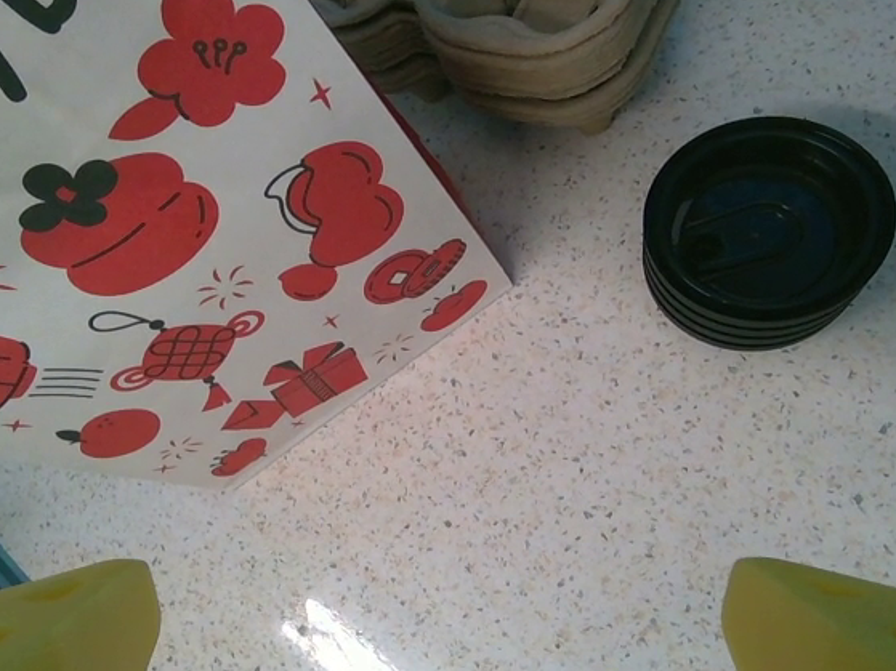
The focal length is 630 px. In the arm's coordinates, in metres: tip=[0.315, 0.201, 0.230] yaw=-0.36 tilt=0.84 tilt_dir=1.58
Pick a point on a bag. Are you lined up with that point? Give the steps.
Bag: pixel (122, 207)
Where the gripper would land, going straight down: (614, 567)
Error right in the image ≈ -0.116 m
Error up in the image ≈ 0.109 m
Image right, in the arm's axes = (cos(yaw), sin(yaw)) = (cos(-0.36), sin(-0.36)) = (0.936, -0.352)
Image up, in the arm's axes = (-sin(yaw), cos(yaw)) = (0.352, 0.936)
Move = error right × image right + error up × image up = -0.116 × (0.936, -0.352) + 0.109 × (0.352, 0.936) = (-0.070, 0.143) m
Goal = tip + move = (0.315, 0.201) + (-0.070, 0.143) = (0.245, 0.344) m
Length of the move = √((-0.070)² + 0.143²) = 0.159 m
Lined up (within 0.02 m)? 0.159 ≥ 0.02, so no
